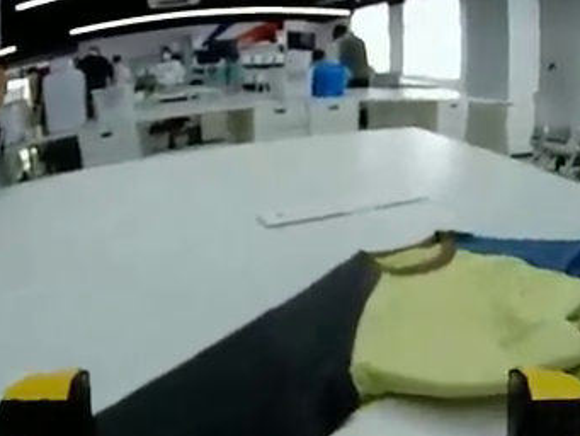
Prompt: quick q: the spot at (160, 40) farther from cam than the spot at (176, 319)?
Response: yes

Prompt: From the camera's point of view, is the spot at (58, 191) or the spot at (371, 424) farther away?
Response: the spot at (58, 191)

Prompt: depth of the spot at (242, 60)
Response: 5574 mm

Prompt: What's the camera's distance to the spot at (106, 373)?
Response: 261 mm

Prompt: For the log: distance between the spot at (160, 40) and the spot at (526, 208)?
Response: 6355 mm

